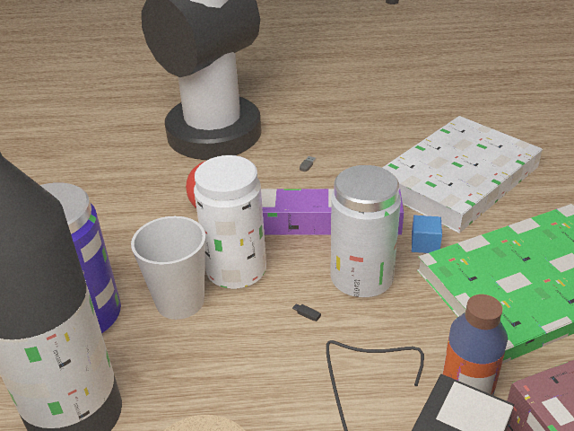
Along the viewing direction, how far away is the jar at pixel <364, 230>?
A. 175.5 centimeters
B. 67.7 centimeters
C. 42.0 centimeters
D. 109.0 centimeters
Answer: B
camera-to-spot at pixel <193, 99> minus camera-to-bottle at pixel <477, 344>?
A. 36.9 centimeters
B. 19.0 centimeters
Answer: A
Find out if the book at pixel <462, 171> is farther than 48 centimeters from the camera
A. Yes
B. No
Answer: A
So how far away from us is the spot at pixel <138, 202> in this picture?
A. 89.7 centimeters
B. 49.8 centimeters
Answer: A
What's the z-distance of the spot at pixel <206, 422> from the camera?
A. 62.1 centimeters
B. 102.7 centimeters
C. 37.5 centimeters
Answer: A
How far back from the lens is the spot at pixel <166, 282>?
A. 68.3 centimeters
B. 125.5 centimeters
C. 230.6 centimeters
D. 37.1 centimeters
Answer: A
